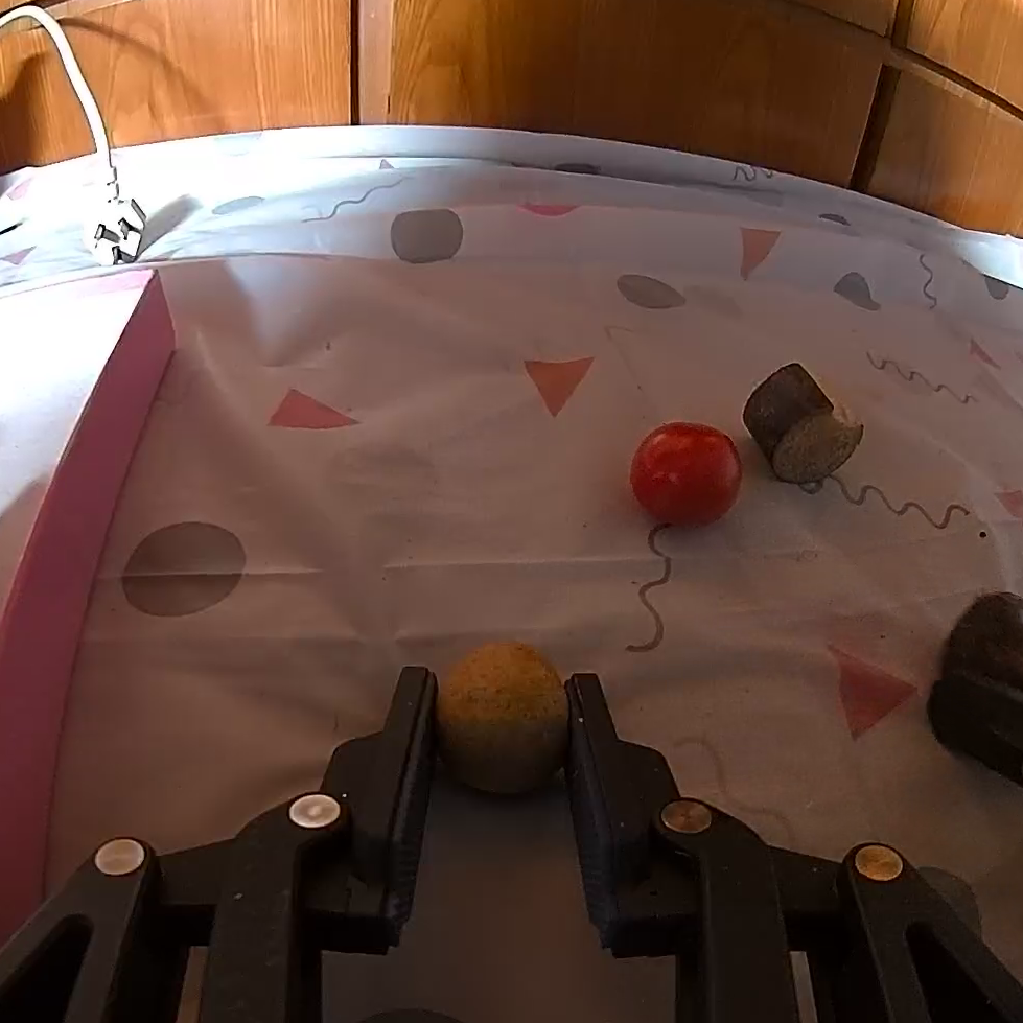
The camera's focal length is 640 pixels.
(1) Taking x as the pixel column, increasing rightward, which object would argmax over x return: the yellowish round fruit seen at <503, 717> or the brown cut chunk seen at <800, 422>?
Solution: the brown cut chunk
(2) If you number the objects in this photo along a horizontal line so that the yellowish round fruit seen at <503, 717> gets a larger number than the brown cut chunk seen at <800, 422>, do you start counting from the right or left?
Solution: right
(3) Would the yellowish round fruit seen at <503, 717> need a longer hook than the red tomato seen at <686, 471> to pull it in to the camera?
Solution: no
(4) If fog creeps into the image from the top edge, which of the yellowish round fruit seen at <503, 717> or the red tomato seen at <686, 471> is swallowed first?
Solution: the red tomato
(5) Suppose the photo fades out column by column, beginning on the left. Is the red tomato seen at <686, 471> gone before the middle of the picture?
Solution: no
